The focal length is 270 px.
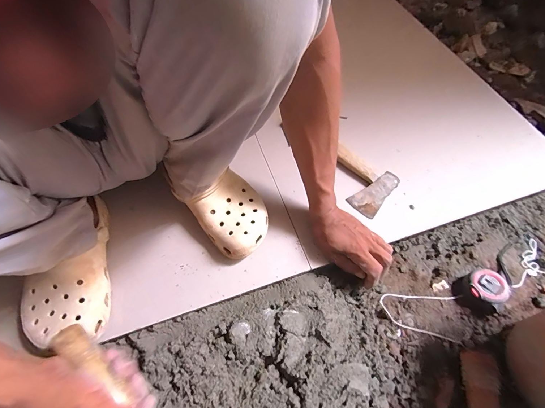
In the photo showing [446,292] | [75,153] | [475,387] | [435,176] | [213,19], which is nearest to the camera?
[213,19]

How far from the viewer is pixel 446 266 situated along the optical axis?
488mm

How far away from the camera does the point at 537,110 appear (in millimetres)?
681

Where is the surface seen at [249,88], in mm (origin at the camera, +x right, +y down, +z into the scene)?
(-15, -77, 185)

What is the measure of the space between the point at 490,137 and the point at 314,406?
0.645 meters

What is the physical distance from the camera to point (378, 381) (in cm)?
38.1

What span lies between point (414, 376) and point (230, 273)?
0.312 m

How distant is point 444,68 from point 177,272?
2.766ft

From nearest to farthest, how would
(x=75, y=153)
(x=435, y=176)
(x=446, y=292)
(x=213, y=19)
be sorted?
(x=213, y=19)
(x=75, y=153)
(x=446, y=292)
(x=435, y=176)

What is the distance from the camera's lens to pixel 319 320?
0.400 m

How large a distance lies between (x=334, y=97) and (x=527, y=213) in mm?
486

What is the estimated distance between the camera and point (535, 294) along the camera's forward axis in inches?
17.36

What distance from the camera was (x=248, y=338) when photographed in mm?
393

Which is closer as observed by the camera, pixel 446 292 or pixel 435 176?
pixel 446 292

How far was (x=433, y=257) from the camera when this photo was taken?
49.3 cm

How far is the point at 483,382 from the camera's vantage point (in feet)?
1.222

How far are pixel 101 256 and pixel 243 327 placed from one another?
0.803ft

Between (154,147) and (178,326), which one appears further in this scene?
(178,326)

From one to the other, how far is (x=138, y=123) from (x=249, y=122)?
4.93 inches

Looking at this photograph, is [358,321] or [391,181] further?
[391,181]

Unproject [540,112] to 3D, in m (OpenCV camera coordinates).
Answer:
(0.674, -0.230, 0.677)

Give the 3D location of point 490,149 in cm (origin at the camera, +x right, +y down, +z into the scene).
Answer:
(47.0, -11.6, 58.0)

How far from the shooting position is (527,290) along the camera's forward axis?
448 mm
